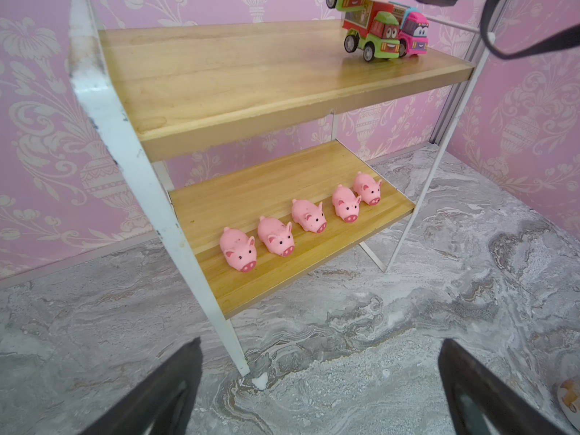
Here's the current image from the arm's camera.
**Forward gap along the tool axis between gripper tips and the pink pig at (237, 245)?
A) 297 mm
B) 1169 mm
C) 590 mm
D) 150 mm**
D

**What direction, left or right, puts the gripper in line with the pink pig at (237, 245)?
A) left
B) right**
A

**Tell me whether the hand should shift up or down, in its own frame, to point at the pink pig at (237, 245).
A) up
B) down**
B

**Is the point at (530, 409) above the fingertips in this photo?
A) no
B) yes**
A

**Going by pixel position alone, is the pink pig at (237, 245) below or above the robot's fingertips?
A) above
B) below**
A

